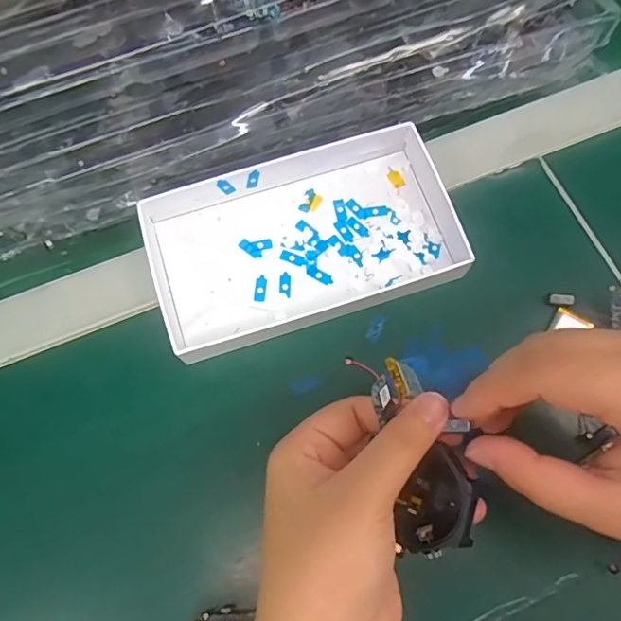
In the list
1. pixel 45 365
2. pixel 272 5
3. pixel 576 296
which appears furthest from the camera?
pixel 45 365

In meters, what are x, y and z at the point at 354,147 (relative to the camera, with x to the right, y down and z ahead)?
(0.028, -0.104, 0.338)

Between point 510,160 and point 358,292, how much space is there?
151 mm

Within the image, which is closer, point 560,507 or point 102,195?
point 560,507

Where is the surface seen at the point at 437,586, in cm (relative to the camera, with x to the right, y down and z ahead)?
(11.2, 24.3, 46.7)

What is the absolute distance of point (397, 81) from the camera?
31.7cm

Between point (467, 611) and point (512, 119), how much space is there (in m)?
0.399

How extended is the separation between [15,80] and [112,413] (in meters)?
0.410

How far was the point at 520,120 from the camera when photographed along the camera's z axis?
361mm

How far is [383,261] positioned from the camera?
323mm

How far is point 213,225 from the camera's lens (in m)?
0.333

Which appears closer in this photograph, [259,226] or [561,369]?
[561,369]

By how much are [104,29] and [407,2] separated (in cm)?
15.9

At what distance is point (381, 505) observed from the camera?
20.3 cm

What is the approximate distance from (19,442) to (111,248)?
0.853 ft

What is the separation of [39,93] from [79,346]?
37.4 centimetres

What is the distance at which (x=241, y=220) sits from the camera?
1.092 feet

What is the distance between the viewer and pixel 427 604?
1.528 ft

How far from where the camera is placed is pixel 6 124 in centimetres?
25.8

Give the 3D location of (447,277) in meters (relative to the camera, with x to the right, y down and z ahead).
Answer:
(0.080, -0.019, 0.308)

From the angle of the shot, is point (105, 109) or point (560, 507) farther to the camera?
point (105, 109)

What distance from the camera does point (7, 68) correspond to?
23.2cm

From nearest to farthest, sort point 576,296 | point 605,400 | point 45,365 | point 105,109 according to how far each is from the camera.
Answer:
point 605,400
point 105,109
point 576,296
point 45,365
